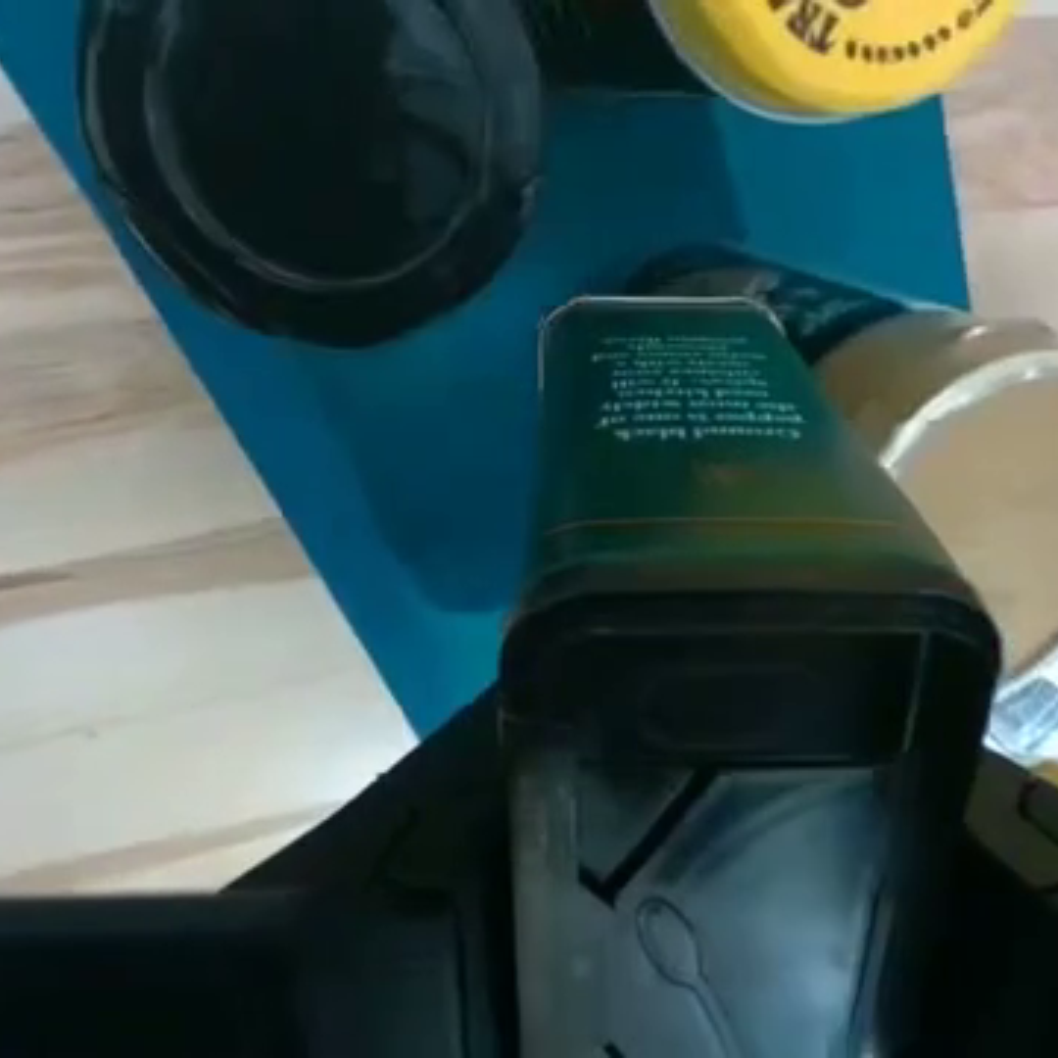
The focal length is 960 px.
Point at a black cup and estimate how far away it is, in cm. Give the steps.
Position in the image: (312, 133)
Edge pixels: (101, 174), (536, 174)
Span in pixels = 536 − 101 = 435 px
Actual span ≈ 4.2 cm
Depth = focal length × actual span / span in pixels = 960 × 4.2 / 435 = 9.3 cm
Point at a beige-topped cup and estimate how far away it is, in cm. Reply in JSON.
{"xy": [1033, 486], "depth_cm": 13.9}
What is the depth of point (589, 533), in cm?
6.7
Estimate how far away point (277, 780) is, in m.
0.24
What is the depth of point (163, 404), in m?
0.20
